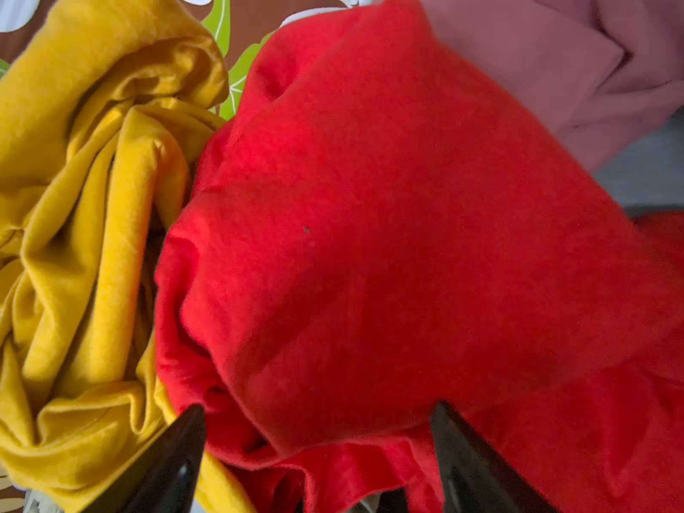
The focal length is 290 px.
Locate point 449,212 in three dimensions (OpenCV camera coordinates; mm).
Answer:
(37, -14, 104)

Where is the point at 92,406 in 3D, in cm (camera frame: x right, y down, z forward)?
(-10.2, 5.7, 10.8)

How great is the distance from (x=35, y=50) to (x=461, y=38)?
19.4 cm

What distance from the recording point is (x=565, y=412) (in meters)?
0.13

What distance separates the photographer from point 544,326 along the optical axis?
0.10 meters

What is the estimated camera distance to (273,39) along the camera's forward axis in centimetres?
15.4

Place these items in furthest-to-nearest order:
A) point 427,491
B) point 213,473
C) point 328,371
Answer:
point 427,491
point 213,473
point 328,371

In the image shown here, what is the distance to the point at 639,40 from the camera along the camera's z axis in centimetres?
13.9

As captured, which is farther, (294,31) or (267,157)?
(294,31)

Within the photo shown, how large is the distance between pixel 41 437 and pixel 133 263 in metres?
0.07

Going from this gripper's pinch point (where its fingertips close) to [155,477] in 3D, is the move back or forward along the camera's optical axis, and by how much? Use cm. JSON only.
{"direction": "back", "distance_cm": 2.8}

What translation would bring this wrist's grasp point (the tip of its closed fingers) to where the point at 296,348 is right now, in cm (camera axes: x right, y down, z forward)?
(-0.5, -2.2, 0.1)

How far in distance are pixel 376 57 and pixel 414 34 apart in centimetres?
1.8

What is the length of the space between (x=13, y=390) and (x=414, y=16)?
0.22 m

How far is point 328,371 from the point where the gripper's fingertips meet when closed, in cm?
1.6

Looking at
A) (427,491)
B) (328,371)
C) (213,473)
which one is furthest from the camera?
(427,491)

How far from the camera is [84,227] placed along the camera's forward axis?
120 mm

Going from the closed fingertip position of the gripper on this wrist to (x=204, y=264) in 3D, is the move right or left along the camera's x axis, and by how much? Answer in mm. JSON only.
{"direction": "left", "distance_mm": 44}

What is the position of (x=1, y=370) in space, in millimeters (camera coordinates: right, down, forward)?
(-144, 45, 109)

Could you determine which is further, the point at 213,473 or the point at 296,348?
the point at 213,473

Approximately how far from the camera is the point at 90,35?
10.5 cm

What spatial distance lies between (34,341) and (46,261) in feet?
0.11

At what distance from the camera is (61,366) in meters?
0.12

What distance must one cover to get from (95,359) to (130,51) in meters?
0.12

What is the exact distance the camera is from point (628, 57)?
141 millimetres

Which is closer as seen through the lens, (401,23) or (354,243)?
(354,243)

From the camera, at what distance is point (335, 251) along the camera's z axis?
98mm
